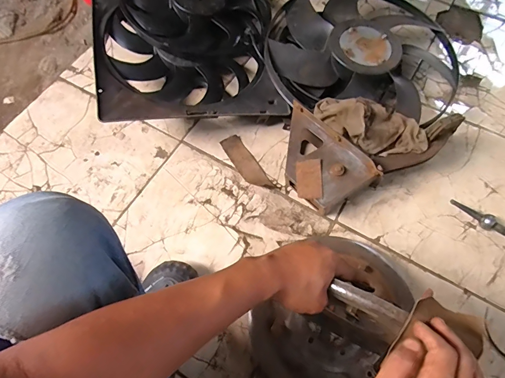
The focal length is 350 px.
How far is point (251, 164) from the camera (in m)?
0.820
